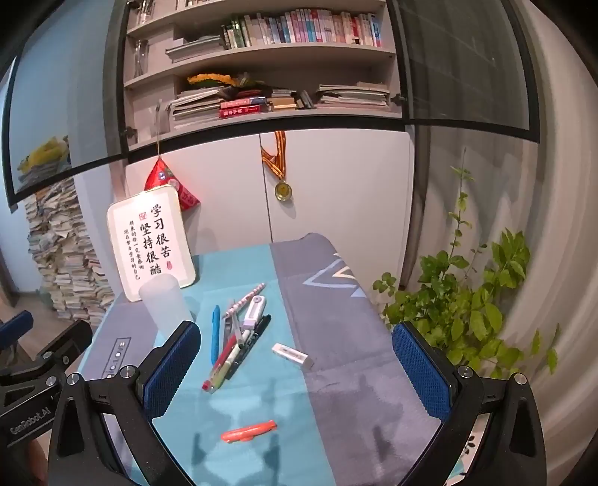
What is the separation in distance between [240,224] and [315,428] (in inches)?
26.88

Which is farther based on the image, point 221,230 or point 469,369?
point 221,230

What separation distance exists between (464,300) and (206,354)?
0.614 metres

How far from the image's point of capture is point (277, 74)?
2.409 ft

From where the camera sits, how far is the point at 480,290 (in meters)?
0.444

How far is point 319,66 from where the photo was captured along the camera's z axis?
0.732 meters

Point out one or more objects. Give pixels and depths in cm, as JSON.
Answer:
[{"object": "orange marker", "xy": [249, 431], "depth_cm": 20.6}, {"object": "frosted cup", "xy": [165, 306], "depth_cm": 31.6}]

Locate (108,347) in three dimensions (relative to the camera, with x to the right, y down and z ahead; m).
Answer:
(-0.368, 0.180, 0.310)

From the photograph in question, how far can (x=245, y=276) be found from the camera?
1.665 ft

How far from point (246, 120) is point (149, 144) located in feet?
1.177

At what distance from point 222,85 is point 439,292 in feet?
3.094

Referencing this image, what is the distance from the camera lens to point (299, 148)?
67.6 cm

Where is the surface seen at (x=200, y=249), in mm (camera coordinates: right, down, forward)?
(-360, -23, 808)

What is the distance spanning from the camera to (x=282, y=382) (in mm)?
276

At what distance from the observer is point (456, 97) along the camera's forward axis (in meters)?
0.434

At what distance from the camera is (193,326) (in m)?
0.097

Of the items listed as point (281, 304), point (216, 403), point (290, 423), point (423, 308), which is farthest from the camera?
point (423, 308)

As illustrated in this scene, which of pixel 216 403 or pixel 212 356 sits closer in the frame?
pixel 216 403
